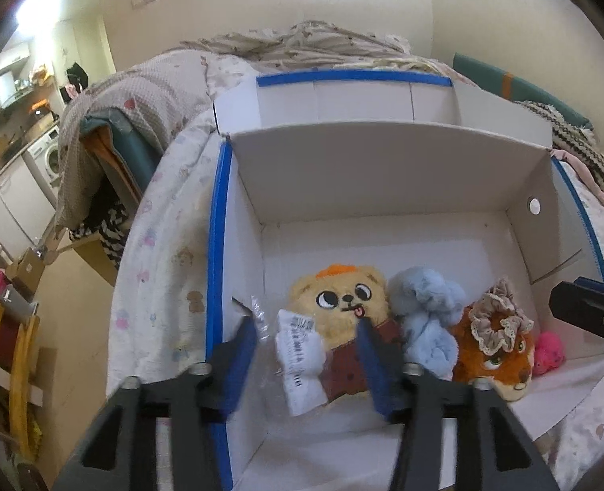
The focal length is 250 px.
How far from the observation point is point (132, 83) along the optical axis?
304 millimetres

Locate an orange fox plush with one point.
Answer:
(497, 365)

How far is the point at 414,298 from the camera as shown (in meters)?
0.166

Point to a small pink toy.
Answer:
(549, 351)

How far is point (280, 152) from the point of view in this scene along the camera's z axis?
17.9cm

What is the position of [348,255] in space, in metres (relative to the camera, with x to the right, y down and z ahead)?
(0.047, 0.010, 0.245)

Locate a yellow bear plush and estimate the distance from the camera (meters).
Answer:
(345,301), 0.166 meters

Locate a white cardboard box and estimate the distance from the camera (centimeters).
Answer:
[389, 173], 20.5 centimeters

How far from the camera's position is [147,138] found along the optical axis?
36.8 centimetres

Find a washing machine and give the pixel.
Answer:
(49,157)

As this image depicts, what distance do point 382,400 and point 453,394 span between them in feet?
0.083

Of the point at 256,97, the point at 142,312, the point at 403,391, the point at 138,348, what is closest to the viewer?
the point at 403,391

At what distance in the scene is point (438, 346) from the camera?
0.154 meters

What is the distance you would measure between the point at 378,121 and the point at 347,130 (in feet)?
0.079

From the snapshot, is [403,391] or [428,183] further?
[428,183]

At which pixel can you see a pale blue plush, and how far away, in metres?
(425, 313), 0.164 metres

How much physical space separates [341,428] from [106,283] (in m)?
1.231

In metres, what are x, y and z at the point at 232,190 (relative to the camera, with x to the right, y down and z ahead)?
(-0.048, -0.038, 0.162)

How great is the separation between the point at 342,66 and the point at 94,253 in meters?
1.197

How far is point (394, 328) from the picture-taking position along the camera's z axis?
0.167m

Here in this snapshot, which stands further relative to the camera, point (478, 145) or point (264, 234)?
point (264, 234)

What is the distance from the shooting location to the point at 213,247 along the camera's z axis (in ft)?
0.411

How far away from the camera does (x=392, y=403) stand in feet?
0.199
